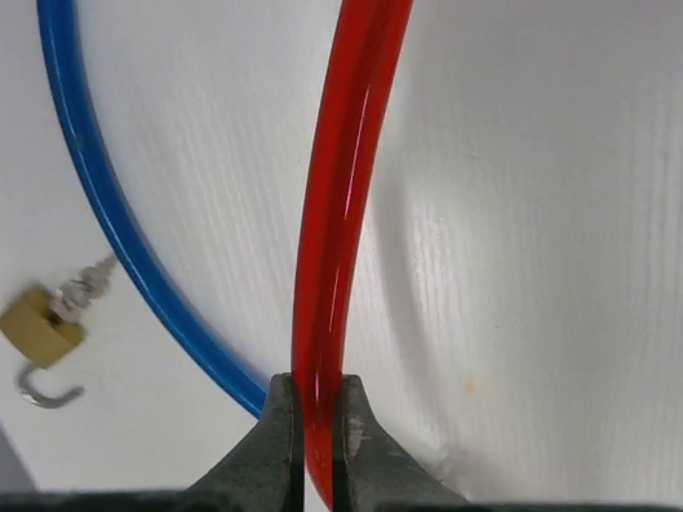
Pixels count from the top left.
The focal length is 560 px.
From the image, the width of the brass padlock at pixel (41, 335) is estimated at 0.036 m.
